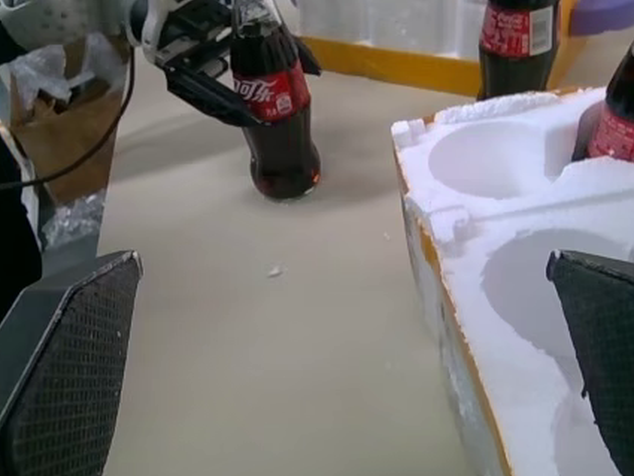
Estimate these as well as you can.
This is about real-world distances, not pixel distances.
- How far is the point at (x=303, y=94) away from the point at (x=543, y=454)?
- roughly 29.4 cm
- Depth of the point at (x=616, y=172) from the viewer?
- Around 29.0 cm.
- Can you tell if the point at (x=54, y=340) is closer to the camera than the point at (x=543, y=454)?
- Yes
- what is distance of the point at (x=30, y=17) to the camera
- About 43.7 cm.
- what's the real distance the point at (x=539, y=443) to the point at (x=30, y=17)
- Just about 44.6 cm.
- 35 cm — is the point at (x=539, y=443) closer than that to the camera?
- Yes
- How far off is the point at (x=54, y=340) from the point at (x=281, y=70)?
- The distance is about 36.0 cm.
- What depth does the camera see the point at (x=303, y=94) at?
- Close to 42.4 cm.
